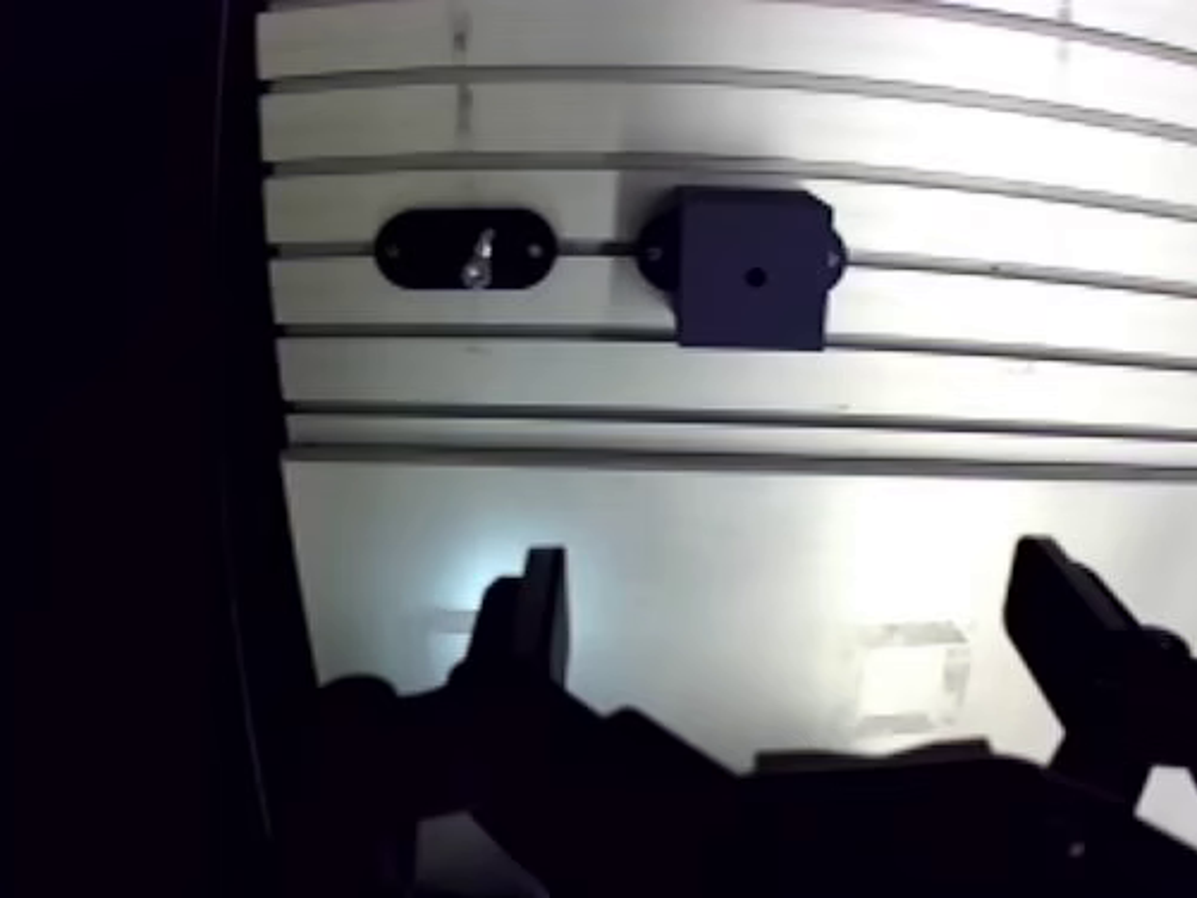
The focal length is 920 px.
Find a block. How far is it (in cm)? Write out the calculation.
Location: (751, 266)
Edges: (737, 346), (743, 189)
Size in pixels = sqrt((743 - 737)^2 + (346 - 189)^2) = 157 px
Actual size: about 8.0 cm
Depth = focal length * actual size / size in pixels = 920 * 8.0 / 157 = 46.9 cm
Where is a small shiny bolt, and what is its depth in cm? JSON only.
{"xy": [481, 256], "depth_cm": 47.1}
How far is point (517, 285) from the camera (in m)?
0.504
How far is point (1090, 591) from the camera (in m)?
0.140
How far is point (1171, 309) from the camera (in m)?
0.511
